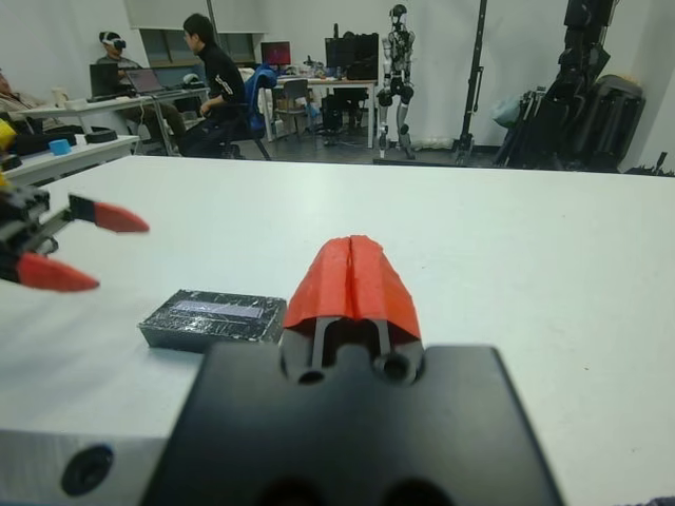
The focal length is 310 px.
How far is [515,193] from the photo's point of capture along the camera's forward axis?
55.1 cm

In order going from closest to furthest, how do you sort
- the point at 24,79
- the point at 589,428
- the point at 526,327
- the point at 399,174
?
the point at 589,428, the point at 526,327, the point at 399,174, the point at 24,79

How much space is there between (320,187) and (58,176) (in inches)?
38.56

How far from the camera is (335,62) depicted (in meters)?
3.36

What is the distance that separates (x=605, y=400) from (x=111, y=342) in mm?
414

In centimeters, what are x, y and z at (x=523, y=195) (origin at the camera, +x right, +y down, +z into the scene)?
(30.3, -13.4, 54.0)

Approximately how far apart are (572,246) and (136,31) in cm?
436.8

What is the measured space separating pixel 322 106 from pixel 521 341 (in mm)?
4073

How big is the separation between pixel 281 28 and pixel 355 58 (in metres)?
1.01

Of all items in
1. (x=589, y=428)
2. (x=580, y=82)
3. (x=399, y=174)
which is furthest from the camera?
(x=580, y=82)

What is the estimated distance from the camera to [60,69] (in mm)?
2617

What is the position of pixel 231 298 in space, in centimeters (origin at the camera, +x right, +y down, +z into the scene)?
(-11.1, 2.5, 30.1)

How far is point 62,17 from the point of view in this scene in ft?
8.31

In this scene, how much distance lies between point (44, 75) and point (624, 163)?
15.900ft

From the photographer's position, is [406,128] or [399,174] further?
[406,128]

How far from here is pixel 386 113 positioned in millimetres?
3245

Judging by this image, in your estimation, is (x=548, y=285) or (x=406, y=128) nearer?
(x=548, y=285)

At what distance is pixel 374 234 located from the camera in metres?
0.45

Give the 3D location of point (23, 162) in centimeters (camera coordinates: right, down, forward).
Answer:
(-103.1, -35.1, 96.9)

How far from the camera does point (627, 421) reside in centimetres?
21.4

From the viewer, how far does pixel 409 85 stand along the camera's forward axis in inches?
115.58

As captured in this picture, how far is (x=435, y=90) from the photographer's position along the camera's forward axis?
3.06 m

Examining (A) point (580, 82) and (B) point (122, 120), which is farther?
(B) point (122, 120)
